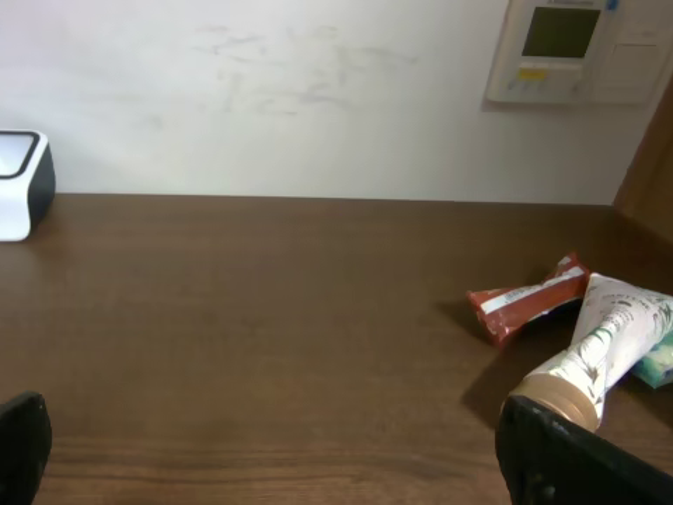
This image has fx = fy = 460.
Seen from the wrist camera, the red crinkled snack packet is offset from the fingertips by 0.197 m right.
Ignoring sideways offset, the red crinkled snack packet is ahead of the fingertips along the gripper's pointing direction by 0.252 m.
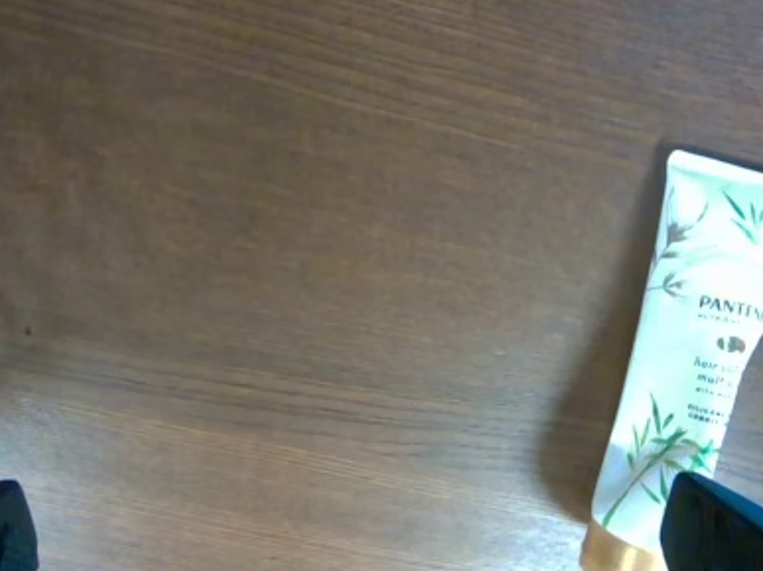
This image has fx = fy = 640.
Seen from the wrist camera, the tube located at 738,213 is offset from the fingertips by 0.180 m right.
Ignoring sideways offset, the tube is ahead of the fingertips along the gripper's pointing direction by 0.211 m.
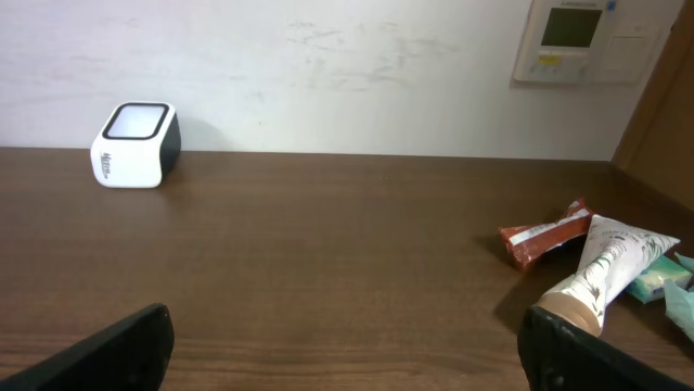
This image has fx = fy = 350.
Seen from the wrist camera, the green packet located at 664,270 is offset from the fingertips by 0.309 m right.
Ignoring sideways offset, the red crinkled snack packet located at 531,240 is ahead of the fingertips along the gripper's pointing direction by 0.251 m.
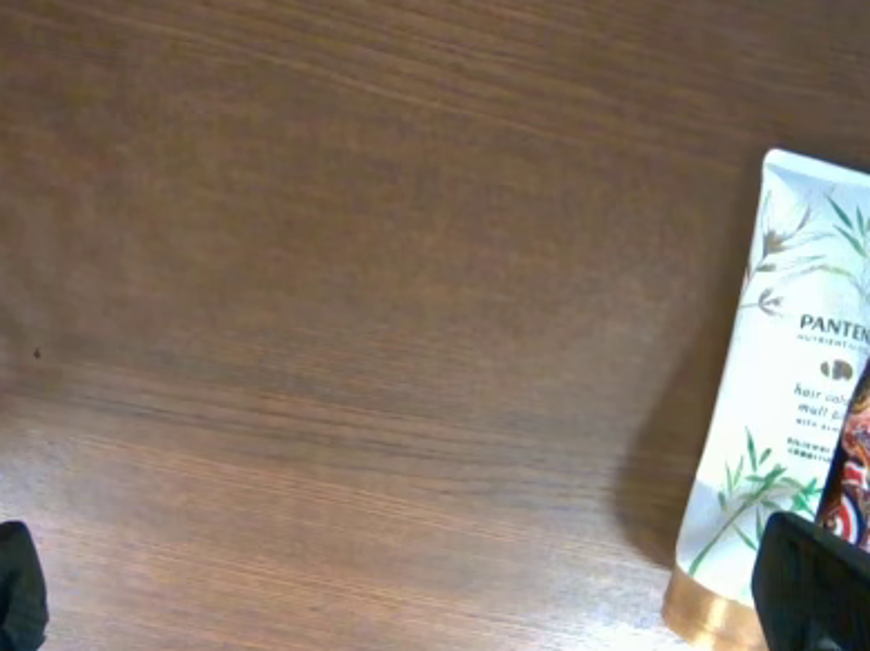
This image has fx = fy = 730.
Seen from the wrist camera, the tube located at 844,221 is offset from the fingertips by 0.181 m right.
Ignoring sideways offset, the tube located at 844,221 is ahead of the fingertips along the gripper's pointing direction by 0.210 m.
